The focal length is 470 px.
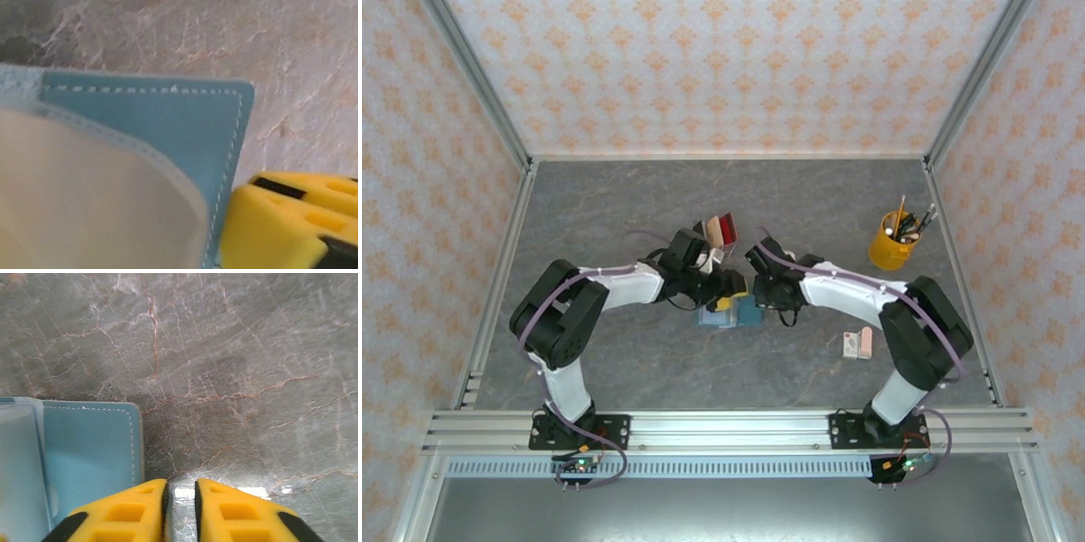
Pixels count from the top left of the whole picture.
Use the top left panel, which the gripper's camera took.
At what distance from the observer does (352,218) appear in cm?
12.4

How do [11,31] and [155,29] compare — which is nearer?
[11,31]

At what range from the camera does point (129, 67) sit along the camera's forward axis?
0.13m

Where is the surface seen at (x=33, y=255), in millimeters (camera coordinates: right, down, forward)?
(-32, 27, 101)

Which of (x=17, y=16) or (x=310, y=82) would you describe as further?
(x=310, y=82)

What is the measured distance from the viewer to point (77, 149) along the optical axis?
0.311ft

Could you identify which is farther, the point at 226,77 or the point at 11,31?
the point at 226,77

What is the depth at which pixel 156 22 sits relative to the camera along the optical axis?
137 millimetres

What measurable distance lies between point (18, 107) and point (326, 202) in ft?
0.31

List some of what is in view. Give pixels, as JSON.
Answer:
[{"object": "clear pocket", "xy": [69, 239]}]

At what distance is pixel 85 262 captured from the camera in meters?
0.10

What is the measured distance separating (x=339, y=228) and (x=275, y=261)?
0.02 meters

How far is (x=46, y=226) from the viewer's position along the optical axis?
0.10 m

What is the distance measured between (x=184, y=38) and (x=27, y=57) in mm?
61

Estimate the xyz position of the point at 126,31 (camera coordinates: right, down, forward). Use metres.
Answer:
(-0.014, -0.028, 0.128)

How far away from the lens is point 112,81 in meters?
0.10

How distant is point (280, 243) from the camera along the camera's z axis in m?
0.12

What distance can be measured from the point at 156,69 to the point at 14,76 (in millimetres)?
57
